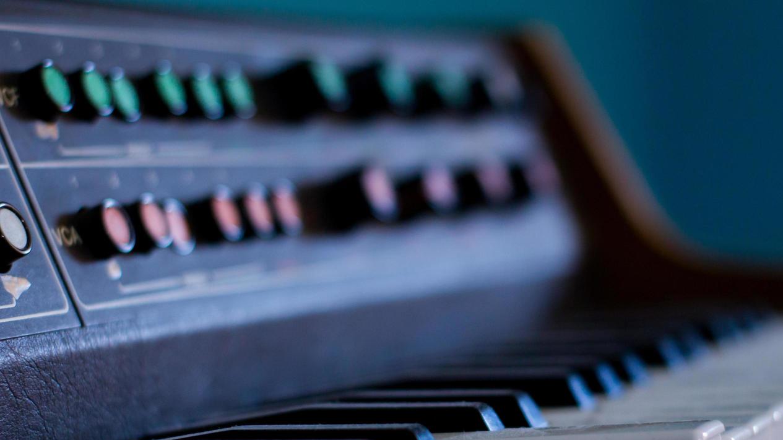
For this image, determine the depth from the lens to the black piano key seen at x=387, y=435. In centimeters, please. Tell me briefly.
Close to 31.7 cm.
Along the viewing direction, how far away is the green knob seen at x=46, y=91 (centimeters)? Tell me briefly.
Close to 36.8 cm.
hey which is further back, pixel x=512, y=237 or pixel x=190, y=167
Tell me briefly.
Pixel x=512, y=237 is deeper.
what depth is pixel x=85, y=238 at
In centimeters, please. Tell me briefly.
Somewhere near 36.8 cm.
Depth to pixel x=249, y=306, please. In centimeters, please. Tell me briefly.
Around 40.8 cm.
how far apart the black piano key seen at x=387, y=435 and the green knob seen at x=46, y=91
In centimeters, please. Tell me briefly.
They're about 12.3 cm apart.
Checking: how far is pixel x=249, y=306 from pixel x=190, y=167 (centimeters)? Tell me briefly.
Just about 3.9 cm.
